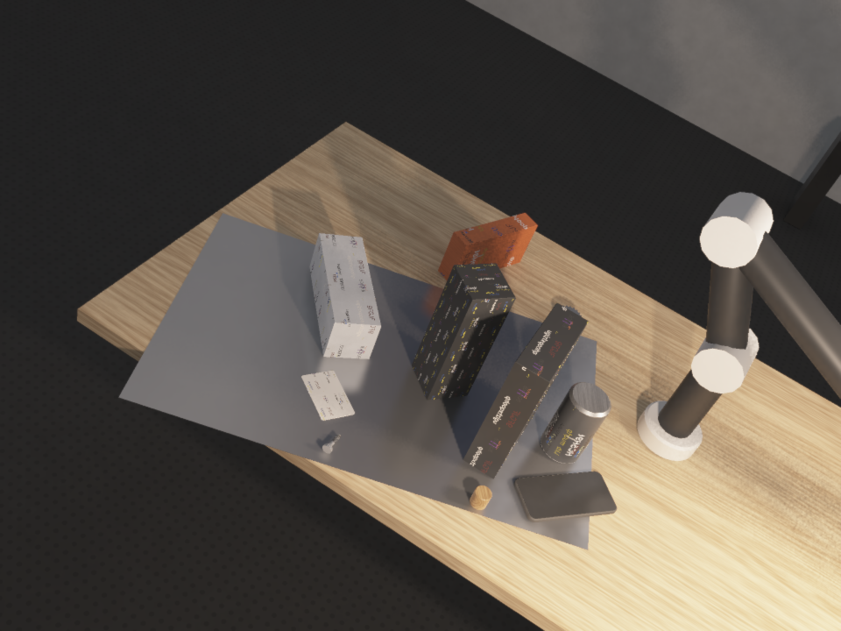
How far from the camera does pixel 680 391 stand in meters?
1.463

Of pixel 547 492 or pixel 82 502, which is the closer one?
pixel 547 492

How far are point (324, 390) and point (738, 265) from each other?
0.613 m

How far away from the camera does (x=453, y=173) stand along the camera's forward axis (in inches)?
123.01

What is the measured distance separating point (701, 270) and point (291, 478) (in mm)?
1689

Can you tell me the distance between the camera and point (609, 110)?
3.753 metres

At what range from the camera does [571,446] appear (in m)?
1.403

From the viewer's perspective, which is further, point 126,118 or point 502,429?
point 126,118

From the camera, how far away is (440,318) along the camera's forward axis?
139.2cm

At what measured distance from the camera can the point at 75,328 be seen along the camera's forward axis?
222.0 cm

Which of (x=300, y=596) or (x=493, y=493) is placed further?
(x=300, y=596)

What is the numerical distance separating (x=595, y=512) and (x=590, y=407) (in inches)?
6.10

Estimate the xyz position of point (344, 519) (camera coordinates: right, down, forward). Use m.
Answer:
(-0.166, 0.445, 2.064)

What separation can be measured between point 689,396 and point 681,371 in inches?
9.20

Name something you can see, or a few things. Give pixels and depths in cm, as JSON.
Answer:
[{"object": "can", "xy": [575, 422], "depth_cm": 137.1}, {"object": "box", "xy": [462, 329], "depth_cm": 134.5}]

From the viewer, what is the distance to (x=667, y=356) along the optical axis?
5.545ft

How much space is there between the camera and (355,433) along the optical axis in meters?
1.362

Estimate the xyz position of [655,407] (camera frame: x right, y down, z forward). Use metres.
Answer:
(0.382, 0.150, 1.533)
